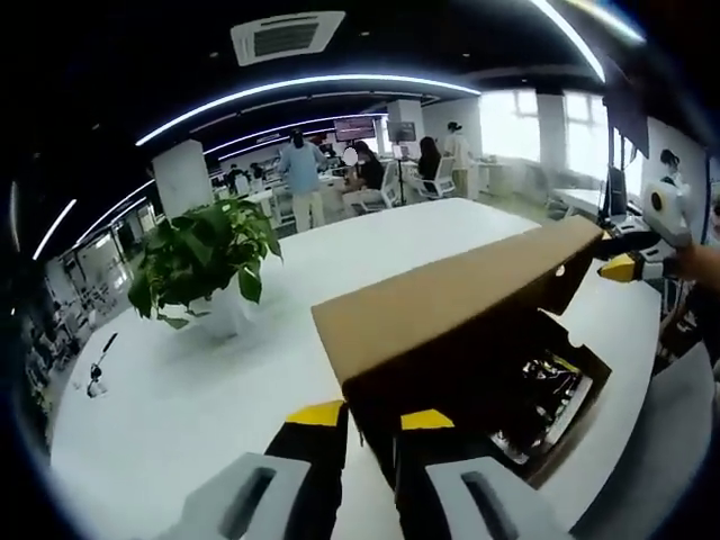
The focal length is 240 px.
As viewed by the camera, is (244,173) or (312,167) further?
(244,173)

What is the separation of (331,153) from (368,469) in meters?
6.437

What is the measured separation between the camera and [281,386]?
34.8 centimetres

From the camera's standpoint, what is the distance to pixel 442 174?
267.7cm

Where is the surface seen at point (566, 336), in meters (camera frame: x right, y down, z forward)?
(0.273, 0.062, 0.245)

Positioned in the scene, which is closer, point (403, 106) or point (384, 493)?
point (384, 493)

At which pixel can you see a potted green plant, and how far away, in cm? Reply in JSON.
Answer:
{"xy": [203, 258], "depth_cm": 29.8}

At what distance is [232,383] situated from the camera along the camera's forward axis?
35.6 cm

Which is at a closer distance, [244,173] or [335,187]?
[335,187]

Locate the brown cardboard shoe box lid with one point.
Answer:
(450, 298)

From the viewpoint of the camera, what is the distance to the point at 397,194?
2989mm

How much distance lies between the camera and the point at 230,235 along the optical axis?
382mm

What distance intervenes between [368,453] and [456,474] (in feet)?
0.816

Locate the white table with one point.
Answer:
[169,415]

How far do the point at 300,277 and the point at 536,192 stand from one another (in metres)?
4.490

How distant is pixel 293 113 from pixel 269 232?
19.333 feet

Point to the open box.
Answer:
(579, 415)

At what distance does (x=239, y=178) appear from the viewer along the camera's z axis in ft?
13.488

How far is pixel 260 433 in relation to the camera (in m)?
0.276

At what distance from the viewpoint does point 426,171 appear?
8.851ft

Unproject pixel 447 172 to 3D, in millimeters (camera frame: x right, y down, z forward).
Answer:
(995, -1575, 2709)
